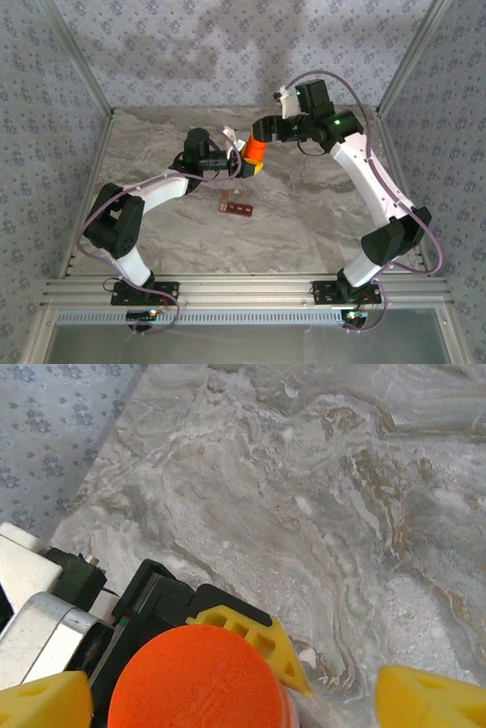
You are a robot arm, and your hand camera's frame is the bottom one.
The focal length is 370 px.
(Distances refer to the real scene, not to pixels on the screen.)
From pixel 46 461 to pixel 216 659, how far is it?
2.340 ft

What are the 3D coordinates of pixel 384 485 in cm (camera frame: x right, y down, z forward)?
(15.9, -6.7, 42.2)

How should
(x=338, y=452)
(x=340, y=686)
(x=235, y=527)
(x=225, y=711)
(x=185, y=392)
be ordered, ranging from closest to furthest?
(x=225, y=711)
(x=340, y=686)
(x=338, y=452)
(x=235, y=527)
(x=185, y=392)

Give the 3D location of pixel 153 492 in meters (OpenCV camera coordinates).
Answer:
(-0.144, -0.085, 0.591)

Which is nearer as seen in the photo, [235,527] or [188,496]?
[235,527]

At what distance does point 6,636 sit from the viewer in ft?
0.367

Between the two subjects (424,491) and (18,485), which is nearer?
(424,491)

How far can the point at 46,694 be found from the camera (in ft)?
0.247

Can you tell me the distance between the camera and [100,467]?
676 millimetres

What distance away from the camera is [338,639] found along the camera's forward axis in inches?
15.46

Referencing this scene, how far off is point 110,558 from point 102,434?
311mm

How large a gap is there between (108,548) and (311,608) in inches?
13.91

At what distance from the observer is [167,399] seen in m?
0.650

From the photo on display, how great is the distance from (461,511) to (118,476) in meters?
0.520

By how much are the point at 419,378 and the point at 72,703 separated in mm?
498

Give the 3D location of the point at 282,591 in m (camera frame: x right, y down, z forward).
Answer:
(0.046, 0.053, 0.437)

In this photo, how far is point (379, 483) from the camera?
0.426 metres

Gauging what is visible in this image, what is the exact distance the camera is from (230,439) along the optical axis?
55.1 centimetres

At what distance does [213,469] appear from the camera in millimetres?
547

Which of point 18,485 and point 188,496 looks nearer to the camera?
point 188,496

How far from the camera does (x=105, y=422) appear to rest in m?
0.751

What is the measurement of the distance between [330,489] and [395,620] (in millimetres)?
169

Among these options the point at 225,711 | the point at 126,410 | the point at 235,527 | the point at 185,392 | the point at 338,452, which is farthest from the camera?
the point at 126,410
